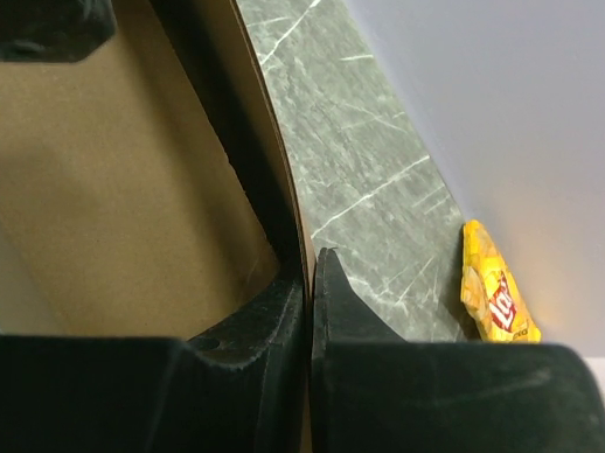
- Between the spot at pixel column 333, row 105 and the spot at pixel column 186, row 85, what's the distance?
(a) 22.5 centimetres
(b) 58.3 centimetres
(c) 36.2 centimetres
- (c) 36.2 centimetres
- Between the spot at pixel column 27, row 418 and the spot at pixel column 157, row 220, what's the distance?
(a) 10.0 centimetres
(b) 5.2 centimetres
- (a) 10.0 centimetres
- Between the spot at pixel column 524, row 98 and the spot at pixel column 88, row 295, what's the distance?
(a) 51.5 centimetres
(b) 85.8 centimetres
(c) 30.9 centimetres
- (a) 51.5 centimetres
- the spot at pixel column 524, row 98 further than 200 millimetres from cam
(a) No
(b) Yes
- (b) Yes
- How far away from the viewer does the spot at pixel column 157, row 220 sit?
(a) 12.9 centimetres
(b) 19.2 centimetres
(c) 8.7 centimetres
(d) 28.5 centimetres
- (a) 12.9 centimetres
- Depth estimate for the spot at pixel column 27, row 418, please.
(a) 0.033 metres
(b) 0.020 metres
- (a) 0.033 metres
